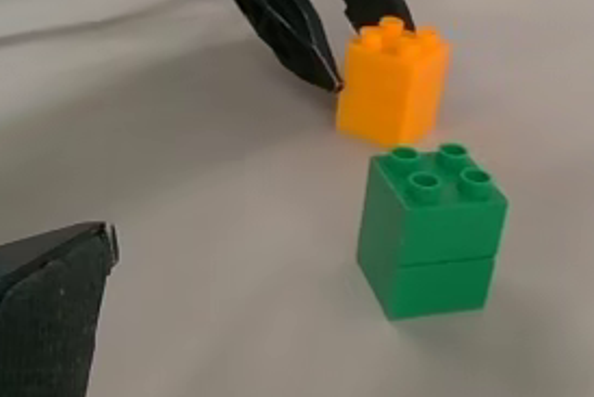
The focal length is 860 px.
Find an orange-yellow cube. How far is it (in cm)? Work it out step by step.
Location: (395, 66)
Edges: (344, 72), (440, 91)
Size in the image = sqrt((440 - 344)^2 + (91 - 72)^2) = 98 px
True size ≈ 4.0 cm
Depth = focal length * true size / size in the image = 860 * 4.0 / 98 = 35.1 cm
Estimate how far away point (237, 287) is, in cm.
25.5
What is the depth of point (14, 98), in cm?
34.2
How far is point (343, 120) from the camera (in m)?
0.344
